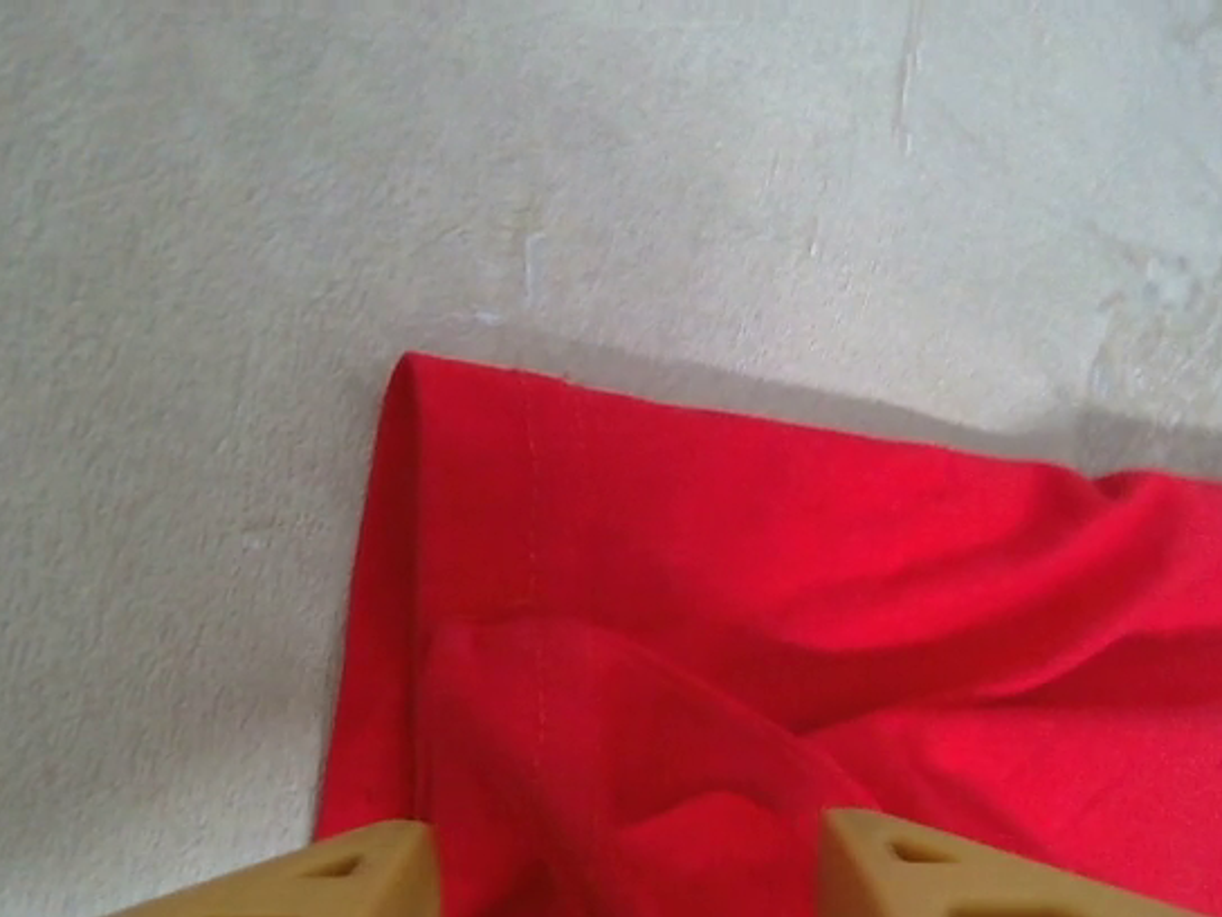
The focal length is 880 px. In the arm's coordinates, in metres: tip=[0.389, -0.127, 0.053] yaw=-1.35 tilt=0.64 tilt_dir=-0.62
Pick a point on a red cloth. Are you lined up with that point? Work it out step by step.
Red cloth: at (652, 630)
Spot straight below the gripper: (561, 810)
Offset right in the picture: about 0.018 m
Offset up in the picture: about 0.020 m
Picture right, in the arm's axes = (cos(yaw), sin(yaw)) = (cos(-1.35), sin(-1.35)) = (0.219, -0.976)
Picture up, in the arm's axes = (-sin(yaw), cos(yaw)) = (0.976, 0.219)
Move = offset right * picture right + offset up * picture up = 0.018 * (0.219, -0.976) + 0.020 * (0.976, 0.219) = (0.023, -0.013) m
Goal = tip + move = (0.389, -0.127) + (0.023, -0.013) = (0.412, -0.140) m
Length of the move = sqrt(0.023^2 + (-0.013)^2) = 0.026 m
Lined up (within 0.02 m)? 0.026 >= 0.02, so no
